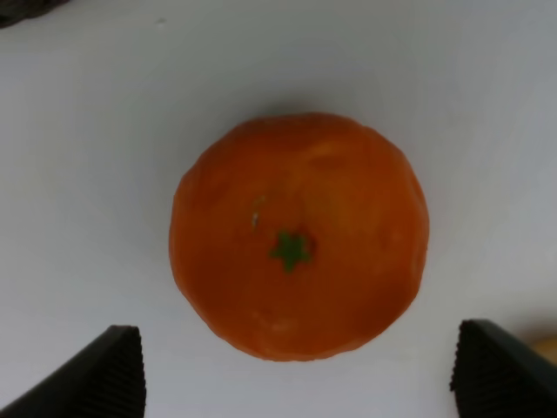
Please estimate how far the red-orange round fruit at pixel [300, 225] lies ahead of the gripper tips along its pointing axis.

Roughly 1.1in.

